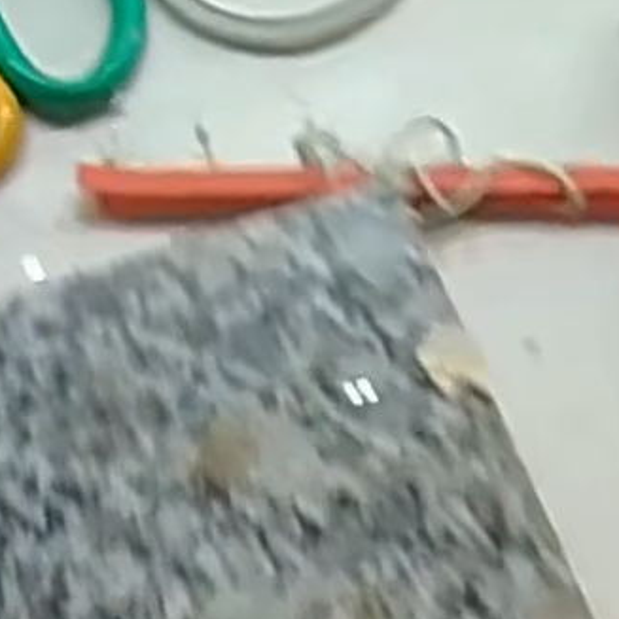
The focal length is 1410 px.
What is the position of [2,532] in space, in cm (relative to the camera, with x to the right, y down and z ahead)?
(-7.1, 5.2, 31.9)

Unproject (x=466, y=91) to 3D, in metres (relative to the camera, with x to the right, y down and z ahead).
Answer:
(0.044, -0.061, 0.406)

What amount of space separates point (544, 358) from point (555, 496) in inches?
1.47

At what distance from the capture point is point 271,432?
335mm

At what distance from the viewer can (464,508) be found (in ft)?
1.091

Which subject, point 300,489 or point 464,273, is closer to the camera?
point 300,489

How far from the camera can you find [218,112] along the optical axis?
1.295ft

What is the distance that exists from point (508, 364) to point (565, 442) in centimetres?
2.5

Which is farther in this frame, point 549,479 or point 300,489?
point 549,479

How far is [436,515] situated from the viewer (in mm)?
332

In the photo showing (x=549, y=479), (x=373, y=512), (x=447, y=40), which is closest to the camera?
(x=373, y=512)

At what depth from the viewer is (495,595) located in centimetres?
32.6

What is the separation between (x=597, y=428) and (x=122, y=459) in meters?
0.126

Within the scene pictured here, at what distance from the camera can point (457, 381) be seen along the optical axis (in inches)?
13.54

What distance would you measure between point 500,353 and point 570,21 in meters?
0.105

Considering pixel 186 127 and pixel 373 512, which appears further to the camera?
pixel 186 127

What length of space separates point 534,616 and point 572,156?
5.43 inches

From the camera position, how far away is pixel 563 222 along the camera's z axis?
0.387 meters

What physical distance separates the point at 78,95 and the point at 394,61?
91mm

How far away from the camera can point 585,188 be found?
0.386 meters

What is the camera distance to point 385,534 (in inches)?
12.94

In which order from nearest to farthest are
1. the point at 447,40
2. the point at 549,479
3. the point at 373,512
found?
the point at 373,512 → the point at 549,479 → the point at 447,40

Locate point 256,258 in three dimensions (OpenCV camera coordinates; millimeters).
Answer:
(-13, -13, 353)
